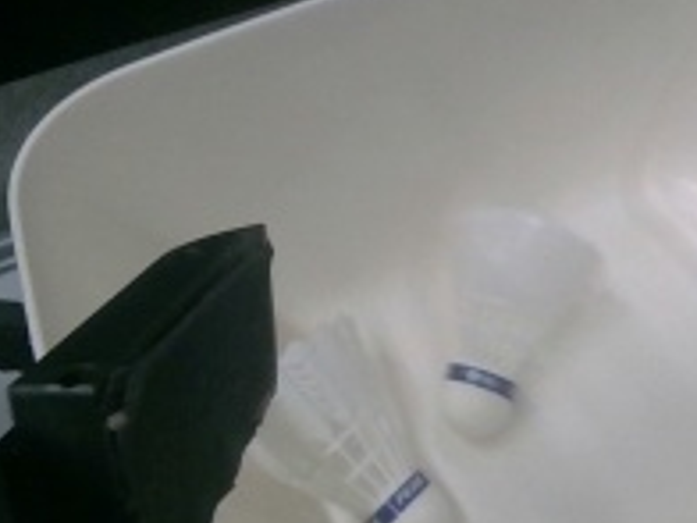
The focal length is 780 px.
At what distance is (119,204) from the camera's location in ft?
0.766

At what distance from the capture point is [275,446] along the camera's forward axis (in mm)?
267

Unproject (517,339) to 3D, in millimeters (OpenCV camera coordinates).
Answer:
(69, 32, 312)

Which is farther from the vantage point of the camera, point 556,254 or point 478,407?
point 556,254

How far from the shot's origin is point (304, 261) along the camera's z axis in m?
0.296

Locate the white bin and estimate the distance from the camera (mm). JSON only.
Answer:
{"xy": [638, 33], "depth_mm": 276}

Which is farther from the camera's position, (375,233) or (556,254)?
(556,254)

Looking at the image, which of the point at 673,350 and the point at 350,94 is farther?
the point at 673,350

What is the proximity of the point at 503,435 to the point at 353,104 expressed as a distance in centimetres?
13.6

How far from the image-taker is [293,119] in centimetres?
24.6

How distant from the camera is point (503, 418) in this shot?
0.970 ft

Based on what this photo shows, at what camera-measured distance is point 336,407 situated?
0.258m

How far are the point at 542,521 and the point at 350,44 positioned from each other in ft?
0.578

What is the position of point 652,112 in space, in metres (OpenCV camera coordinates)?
(0.129, -0.064, 0.310)

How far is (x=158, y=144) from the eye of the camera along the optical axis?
23.0 centimetres

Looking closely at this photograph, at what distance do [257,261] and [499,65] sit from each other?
0.196m

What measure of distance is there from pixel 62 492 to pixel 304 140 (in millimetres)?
195

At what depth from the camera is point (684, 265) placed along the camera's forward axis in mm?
319
